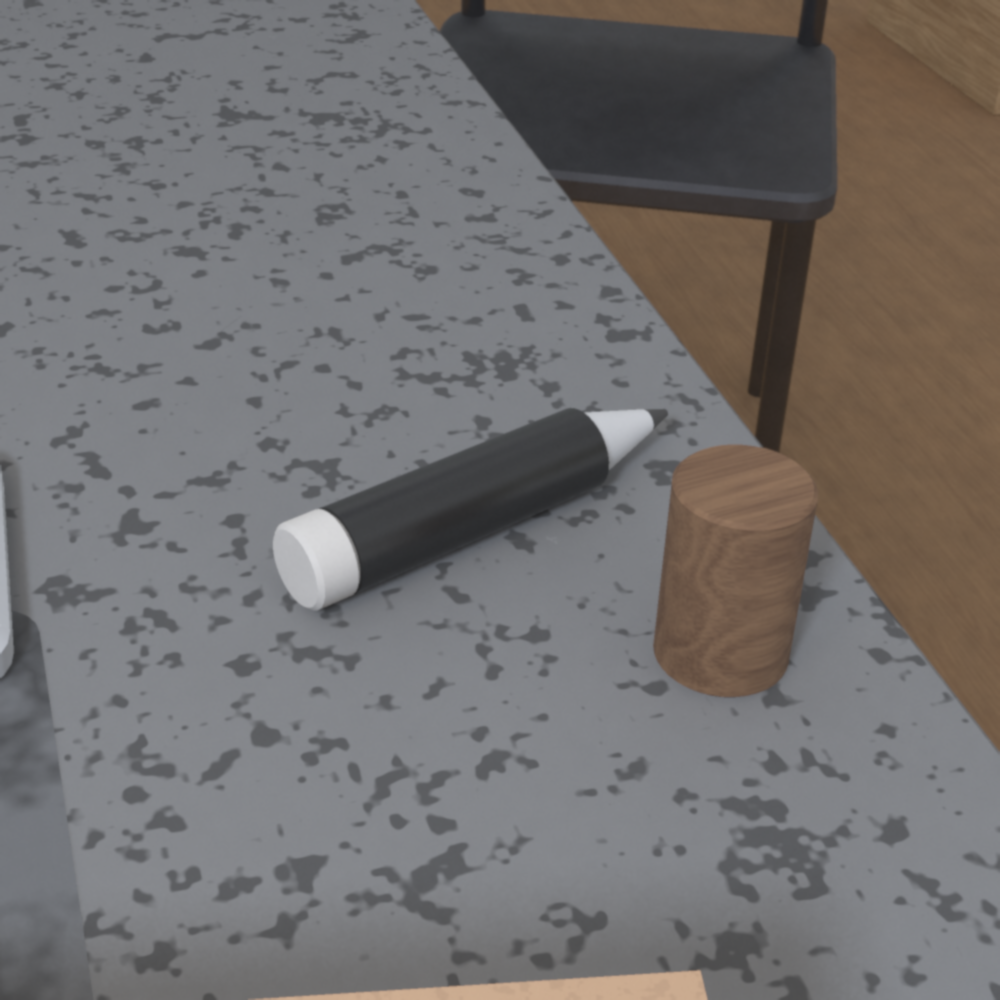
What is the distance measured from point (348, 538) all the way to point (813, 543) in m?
0.100

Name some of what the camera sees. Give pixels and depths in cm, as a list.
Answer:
- marker (452, 502): 33.3 cm

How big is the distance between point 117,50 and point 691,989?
46.5cm

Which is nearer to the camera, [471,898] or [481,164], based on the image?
[471,898]

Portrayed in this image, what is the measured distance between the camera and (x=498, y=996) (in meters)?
0.165

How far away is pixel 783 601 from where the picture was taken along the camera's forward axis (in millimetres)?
301

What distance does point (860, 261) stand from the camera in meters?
2.431

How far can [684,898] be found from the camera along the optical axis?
0.273 meters

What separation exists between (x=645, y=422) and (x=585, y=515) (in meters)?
0.026

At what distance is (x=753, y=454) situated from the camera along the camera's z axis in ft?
1.003

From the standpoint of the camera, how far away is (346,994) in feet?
0.542

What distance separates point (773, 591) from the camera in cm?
29.8

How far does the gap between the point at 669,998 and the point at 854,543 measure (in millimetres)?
1756

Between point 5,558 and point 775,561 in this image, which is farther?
point 5,558

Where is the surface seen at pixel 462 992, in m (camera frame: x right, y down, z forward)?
(-0.004, 0.049, 0.166)

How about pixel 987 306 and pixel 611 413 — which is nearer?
pixel 611 413

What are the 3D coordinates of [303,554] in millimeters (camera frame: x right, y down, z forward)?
(-37, 10, 319)

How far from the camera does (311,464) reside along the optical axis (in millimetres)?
369
